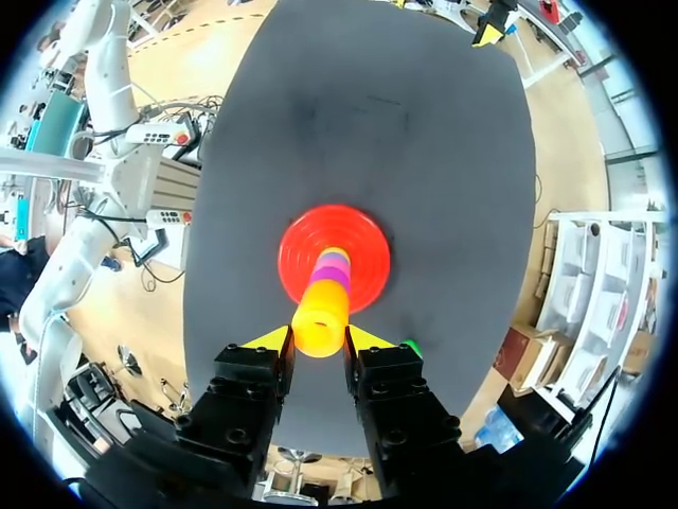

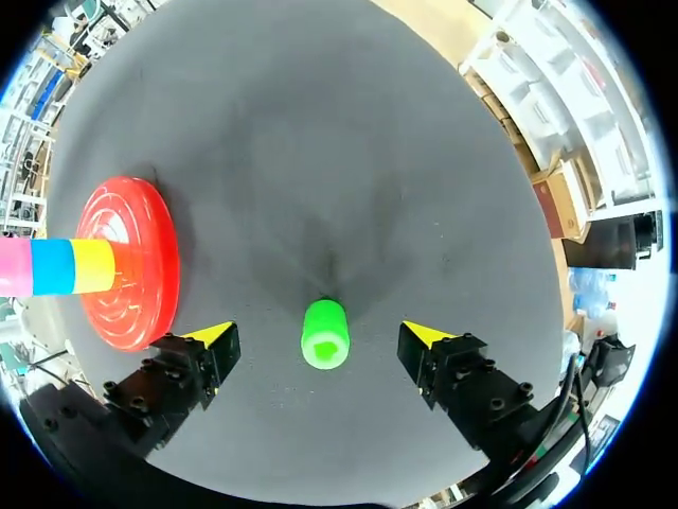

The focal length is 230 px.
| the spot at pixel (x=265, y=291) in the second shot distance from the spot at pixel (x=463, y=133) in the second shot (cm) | 21.2 |
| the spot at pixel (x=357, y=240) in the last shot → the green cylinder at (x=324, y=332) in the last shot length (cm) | 7.3 |
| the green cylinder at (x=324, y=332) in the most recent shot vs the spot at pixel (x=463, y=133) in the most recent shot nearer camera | green cylinder at (x=324, y=332) in the most recent shot |
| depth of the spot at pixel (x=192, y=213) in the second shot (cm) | 15.6 |
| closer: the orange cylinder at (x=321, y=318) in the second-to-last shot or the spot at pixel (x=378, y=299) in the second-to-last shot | orange cylinder at (x=321, y=318) in the second-to-last shot |
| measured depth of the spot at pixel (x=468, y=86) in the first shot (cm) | 29.2 |
